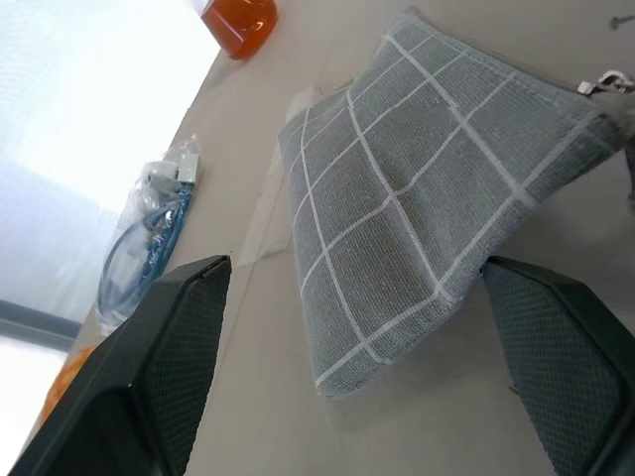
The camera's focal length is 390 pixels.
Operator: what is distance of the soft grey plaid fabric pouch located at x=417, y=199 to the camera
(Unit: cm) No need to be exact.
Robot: Maybe 13 cm.
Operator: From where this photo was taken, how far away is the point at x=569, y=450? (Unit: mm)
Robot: 68 mm.
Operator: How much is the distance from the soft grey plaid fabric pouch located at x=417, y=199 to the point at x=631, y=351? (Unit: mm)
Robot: roughly 77 mm
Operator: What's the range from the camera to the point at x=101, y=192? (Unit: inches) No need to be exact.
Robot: That's 32 in.
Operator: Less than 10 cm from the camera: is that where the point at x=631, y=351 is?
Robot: Yes.
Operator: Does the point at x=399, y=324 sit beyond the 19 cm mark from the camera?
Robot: No.
